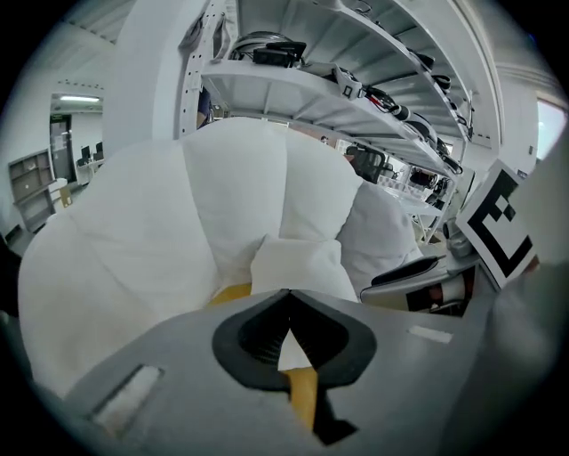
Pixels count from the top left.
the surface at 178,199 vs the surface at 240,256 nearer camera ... The surface at 178,199
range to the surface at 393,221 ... 30 centimeters
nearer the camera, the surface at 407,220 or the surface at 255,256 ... The surface at 255,256
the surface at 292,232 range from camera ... 30 centimeters
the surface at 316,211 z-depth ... 30 centimeters
